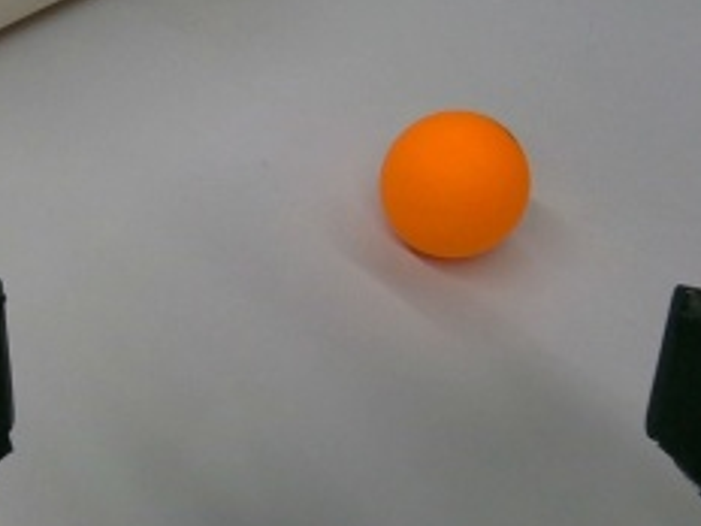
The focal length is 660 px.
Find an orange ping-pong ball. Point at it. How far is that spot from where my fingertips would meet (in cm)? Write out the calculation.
Where the fingertips would meet: at (313, 289), depth ≈ 11.2 cm
Orange ping-pong ball: at (457, 164), depth ≈ 16.8 cm
Forward = object depth - fingertip depth = 16.8 - 11.2 = 5.6 cm
Right of the fingertips ≈ 4.1 cm
Down from the fingertips ≈ -2.8 cm
Total distance = √(forward² + right² + down²) = √(5.6² + 4.1² + (-2.8)²) = 7.5 cm
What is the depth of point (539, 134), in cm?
22.2
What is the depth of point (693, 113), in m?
0.23
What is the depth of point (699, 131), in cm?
21.9
